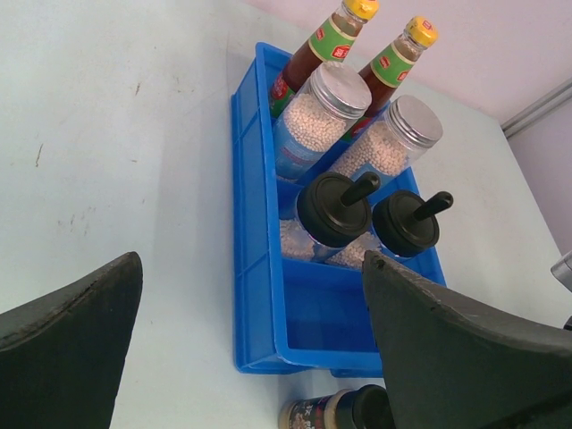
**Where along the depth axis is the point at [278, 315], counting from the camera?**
~27.8 centimeters

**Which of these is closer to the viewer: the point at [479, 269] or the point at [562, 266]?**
the point at [562, 266]

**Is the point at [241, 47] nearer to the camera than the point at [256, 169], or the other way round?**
the point at [256, 169]

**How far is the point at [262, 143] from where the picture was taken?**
~36.0 centimeters

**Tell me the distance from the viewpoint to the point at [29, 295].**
~27.3 centimeters

